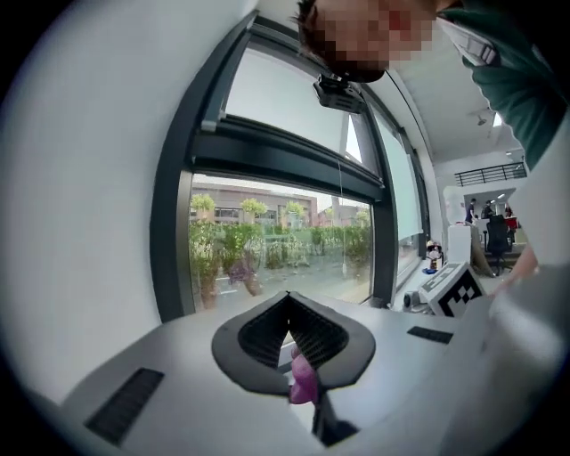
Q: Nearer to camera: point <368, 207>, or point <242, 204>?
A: I'd say point <242, 204>.
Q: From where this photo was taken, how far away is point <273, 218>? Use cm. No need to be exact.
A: Roughly 42 centimeters from the viewpoint.
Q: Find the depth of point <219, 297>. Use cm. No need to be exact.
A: Point <219, 297> sits about 33 centimeters away.
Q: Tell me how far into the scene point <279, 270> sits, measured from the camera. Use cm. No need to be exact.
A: That's 43 centimeters.
